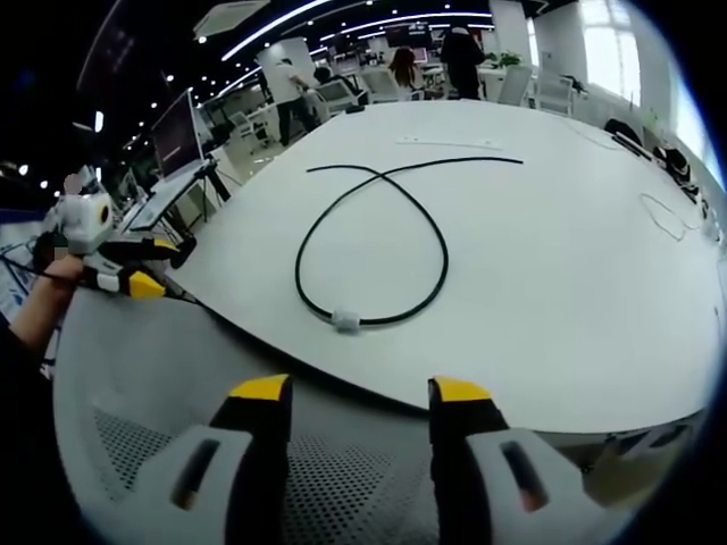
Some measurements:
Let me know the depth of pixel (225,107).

143.8 inches

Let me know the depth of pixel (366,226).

14.8 inches

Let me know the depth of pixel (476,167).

16.5 inches

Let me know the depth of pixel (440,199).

14.8 inches

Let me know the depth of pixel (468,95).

75.3 inches

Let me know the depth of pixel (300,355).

10.3 inches

